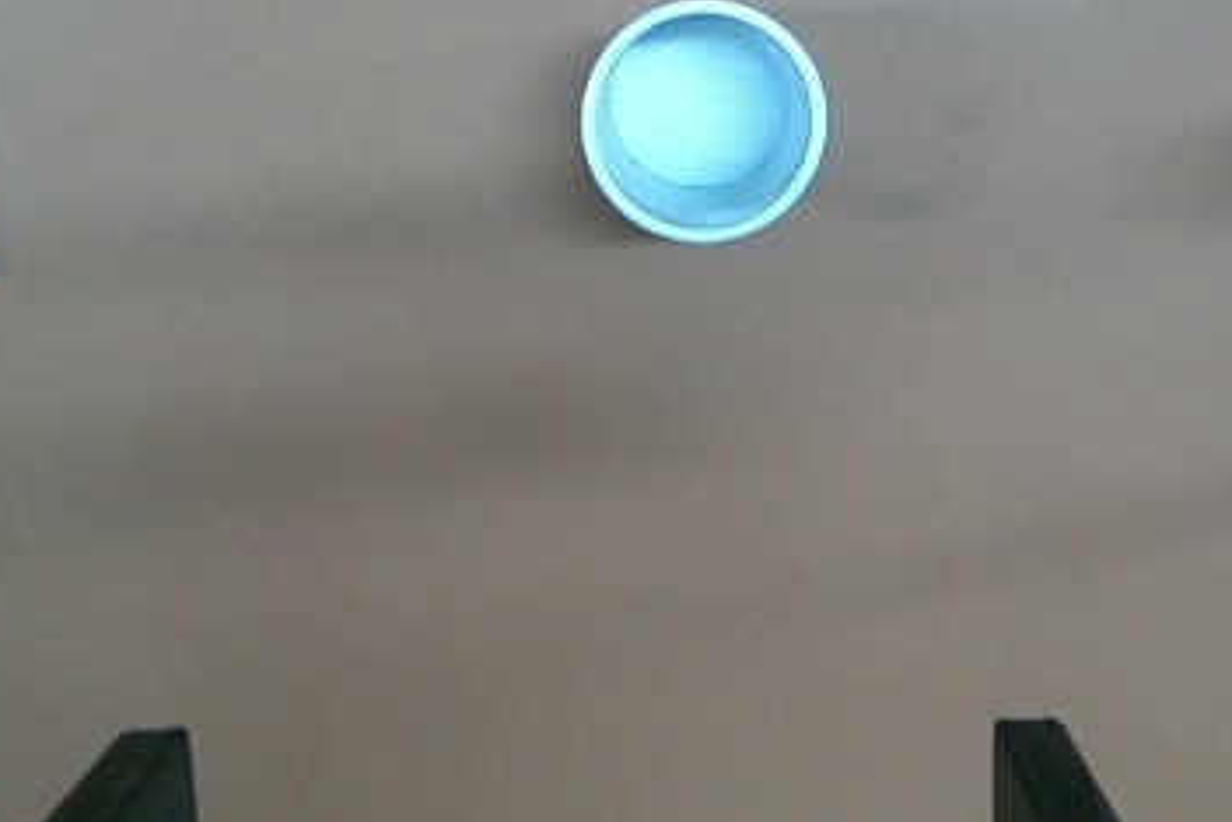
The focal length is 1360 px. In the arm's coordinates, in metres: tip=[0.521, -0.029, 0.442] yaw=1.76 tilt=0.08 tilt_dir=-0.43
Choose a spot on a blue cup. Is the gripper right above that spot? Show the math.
Blue cup: at (701, 117)
Going straight down, the gripper lands at: (691, 246)
Error right in the picture ≈ 0.003 m
Error up in the picture ≈ 0.041 m
Picture right, in the arm's axes = (cos(yaw), sin(yaw)) = (cos(1.76), sin(1.76)) = (-0.188, 0.982)
Picture up, in the arm's axes = (-sin(yaw), cos(yaw)) = (-0.982, -0.188)
Move = error right × picture right + error up × picture up = 0.003 × (-0.188, 0.982) + 0.041 × (-0.982, -0.188) = (-0.041, -0.005) m
Goal = tip + move = (0.521, -0.029) + (-0.041, -0.005) = (0.480, -0.034) m
Distance to move = √((-0.041)² + (-0.005)²) = 0.041 m
Lined up (within 0.02 m)? 0.041 ≥ 0.02, so no
